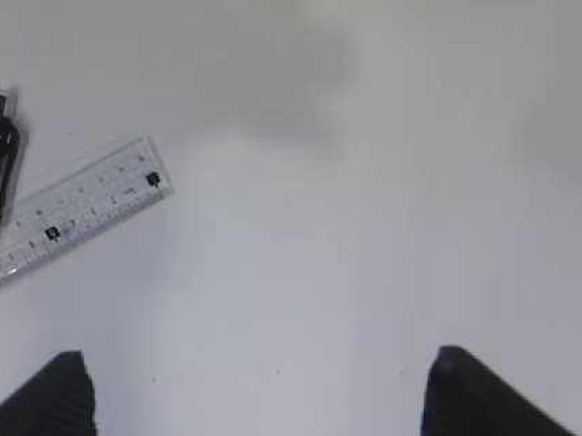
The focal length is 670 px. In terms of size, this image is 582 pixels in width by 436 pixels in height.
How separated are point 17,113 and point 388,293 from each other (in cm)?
18.7

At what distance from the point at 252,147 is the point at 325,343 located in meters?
0.097

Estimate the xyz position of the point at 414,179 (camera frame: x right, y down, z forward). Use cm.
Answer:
(5.7, -1.8, 31.7)

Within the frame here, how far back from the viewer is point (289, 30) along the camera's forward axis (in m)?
0.309

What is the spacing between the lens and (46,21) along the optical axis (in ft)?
0.977

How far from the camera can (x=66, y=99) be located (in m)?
0.300

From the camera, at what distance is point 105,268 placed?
0.303 m

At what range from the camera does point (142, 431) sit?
0.307 m

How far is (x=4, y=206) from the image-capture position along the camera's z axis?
0.295m

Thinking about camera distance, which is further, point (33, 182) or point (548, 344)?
point (548, 344)

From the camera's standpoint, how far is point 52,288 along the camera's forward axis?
30.1cm

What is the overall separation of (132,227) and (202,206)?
0.109 ft

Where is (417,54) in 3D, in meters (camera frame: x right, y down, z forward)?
(0.058, -0.075, 0.315)

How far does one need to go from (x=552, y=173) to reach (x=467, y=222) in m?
0.046

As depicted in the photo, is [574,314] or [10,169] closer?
[10,169]

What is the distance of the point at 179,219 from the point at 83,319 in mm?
63

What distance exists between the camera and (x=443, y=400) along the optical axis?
0.355 ft

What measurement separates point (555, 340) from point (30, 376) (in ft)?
0.799

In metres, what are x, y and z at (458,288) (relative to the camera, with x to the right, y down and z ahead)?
(0.079, 0.033, 0.320)

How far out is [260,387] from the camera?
1.024 feet

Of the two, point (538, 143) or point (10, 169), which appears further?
point (538, 143)
